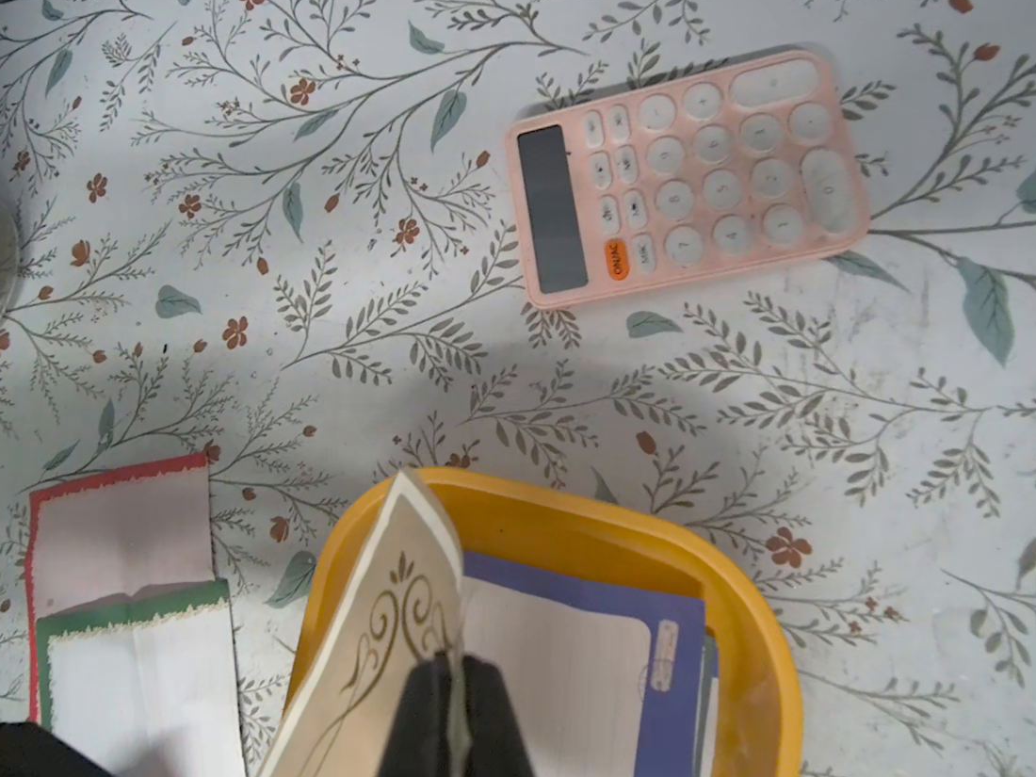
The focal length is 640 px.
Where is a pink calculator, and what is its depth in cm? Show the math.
Location: (681, 181)
Endpoints: (517, 210), (851, 145)
Apparent size = √((851 - 517)² + (210 - 145)²) = 340 px
Actual size ≈ 14.2 cm
Depth = focal length × actual size / apparent size = 640 × 14.2 / 340 = 26.7 cm
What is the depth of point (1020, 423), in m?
0.239
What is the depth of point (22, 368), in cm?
38.7
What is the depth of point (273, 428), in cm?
33.0
